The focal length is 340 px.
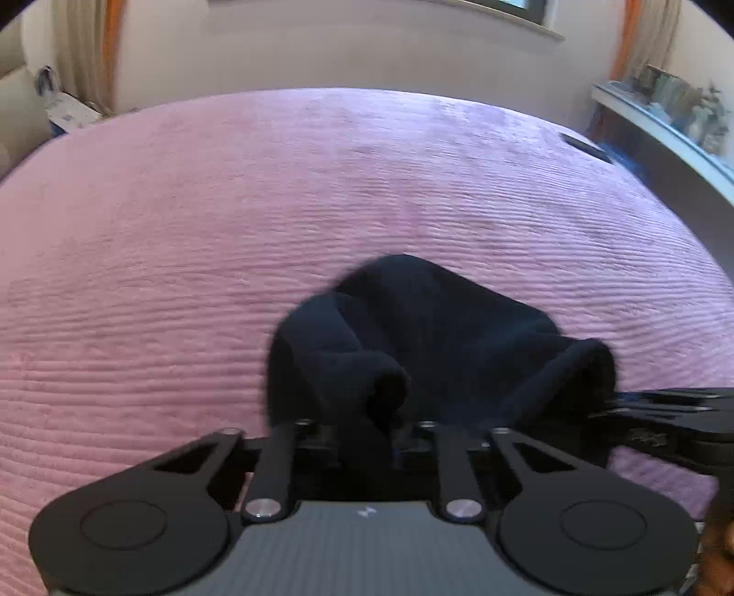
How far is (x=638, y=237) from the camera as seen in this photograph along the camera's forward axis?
0.445 metres

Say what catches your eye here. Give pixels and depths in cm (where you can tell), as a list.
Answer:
- cluttered shelf (662, 118)
- pink bedspread (229, 220): 33.3 cm
- dark navy garment (440, 339): 20.7 cm

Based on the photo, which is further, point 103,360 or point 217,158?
point 217,158

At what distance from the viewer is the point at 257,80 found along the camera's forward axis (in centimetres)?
116.2

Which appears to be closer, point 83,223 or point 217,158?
point 83,223

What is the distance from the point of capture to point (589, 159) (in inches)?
27.63

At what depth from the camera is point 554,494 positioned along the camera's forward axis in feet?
0.197

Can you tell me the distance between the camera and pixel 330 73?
1183mm

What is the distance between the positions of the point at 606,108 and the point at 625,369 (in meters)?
1.903

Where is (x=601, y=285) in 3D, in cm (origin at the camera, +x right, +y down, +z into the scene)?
(27.0, -4.8, 32.9)

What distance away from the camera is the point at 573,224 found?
41.5 cm

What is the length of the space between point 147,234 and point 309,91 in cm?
69.5

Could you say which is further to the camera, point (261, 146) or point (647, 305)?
point (261, 146)

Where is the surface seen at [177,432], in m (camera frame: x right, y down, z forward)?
(-0.122, 0.067, 0.188)

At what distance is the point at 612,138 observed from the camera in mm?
1344

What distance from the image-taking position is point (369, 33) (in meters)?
1.067

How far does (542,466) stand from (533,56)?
6.154 ft

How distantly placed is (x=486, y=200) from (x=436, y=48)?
4.264 feet
